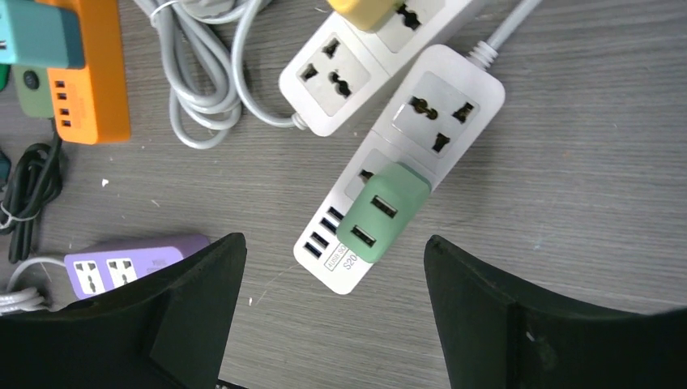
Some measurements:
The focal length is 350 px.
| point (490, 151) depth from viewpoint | 20.6 centimetres. |
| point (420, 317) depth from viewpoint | 24.8 centimetres. |
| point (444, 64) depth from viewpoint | 17.6 centimetres. |
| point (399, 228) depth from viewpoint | 15.9 centimetres. |
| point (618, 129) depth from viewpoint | 18.1 centimetres. |
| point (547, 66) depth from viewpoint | 18.5 centimetres. |
